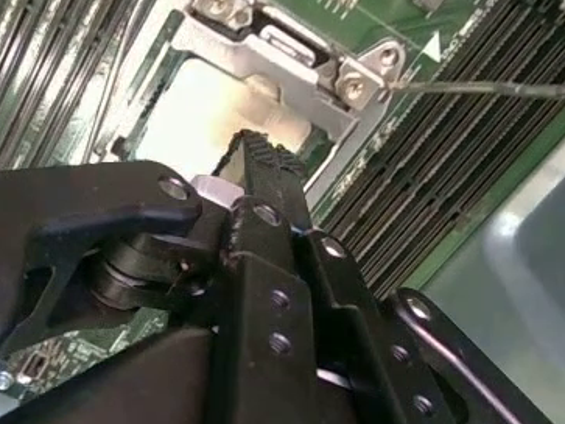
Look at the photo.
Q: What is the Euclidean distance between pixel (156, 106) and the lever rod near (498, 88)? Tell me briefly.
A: The distance from pixel (156, 106) to the lever rod near (498, 88) is 10.1 centimetres.
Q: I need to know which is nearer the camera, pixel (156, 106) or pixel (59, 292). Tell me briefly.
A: Of pixel (156, 106) and pixel (59, 292), the camera is closer to pixel (59, 292).
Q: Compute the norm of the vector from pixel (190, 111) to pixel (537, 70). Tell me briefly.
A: The Euclidean distance from pixel (190, 111) to pixel (537, 70) measures 10.2 centimetres.
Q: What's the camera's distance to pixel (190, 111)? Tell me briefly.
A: The camera is separated from pixel (190, 111) by 18.0 centimetres.
